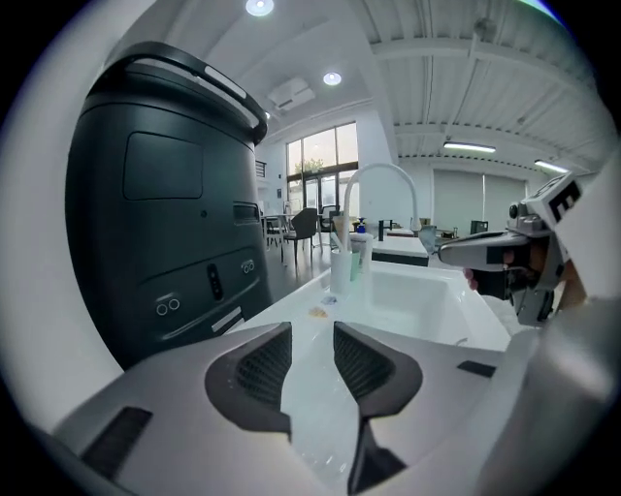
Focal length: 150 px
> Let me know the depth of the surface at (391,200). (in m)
4.08
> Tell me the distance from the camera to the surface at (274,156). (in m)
5.82
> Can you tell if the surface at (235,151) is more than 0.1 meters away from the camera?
Yes.
